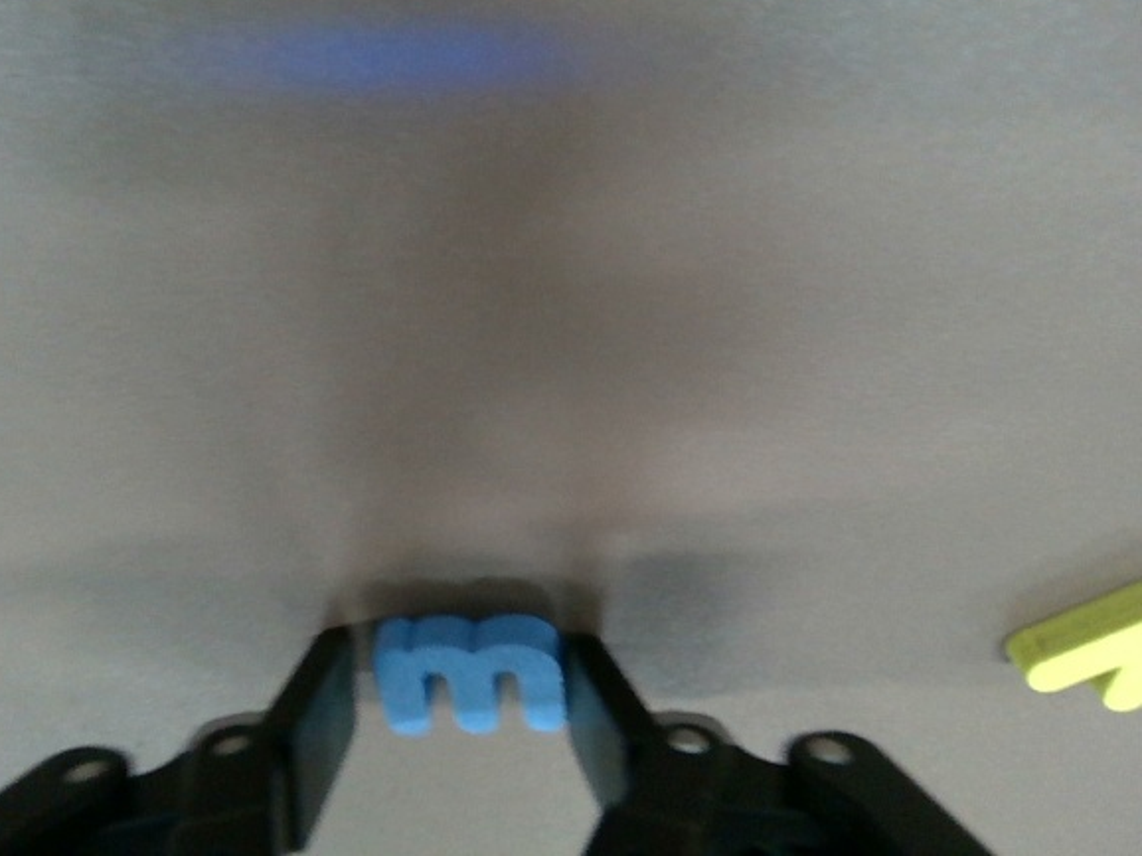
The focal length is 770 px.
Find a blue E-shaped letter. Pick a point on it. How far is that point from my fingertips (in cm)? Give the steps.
Where the fingertips would meet: at (464, 663), depth ≈ 16.4 cm
Blue E-shaped letter: at (469, 677), depth ≈ 13.6 cm
Forward = object depth − fingertip depth = 13.6 − 16.4 = -2.8 cm
Right of the fingertips ≈ 0.3 cm
Down from the fingertips ≈ -0.8 cm
Total distance = √(forward² + right² + down²) = √((-2.8)² + 0.3² + (-0.8)²) = 2.9 cm
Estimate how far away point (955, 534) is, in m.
0.129
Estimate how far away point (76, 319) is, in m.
0.118
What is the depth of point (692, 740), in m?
0.112
